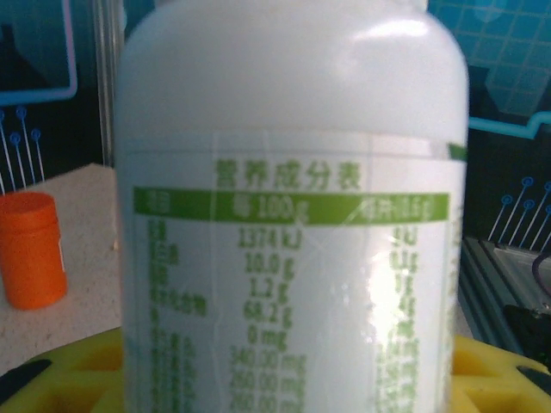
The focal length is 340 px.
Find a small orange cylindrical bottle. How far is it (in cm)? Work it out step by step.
Position in the image: (31, 260)
Endpoints: (22, 192), (37, 308)
Size in pixels = √((37 − 22)² + (308 − 192)²) = 117 px
Actual size ≈ 11.7 cm
Depth = focal length × actual size / size in pixels = 340 × 11.7 / 117 = 34.0 cm
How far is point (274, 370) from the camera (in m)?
0.044
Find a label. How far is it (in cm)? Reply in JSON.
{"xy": [291, 274], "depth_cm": 4.4}
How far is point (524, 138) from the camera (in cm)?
54.8
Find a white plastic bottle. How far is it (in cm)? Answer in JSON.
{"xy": [291, 131], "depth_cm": 4.3}
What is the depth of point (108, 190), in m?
0.602
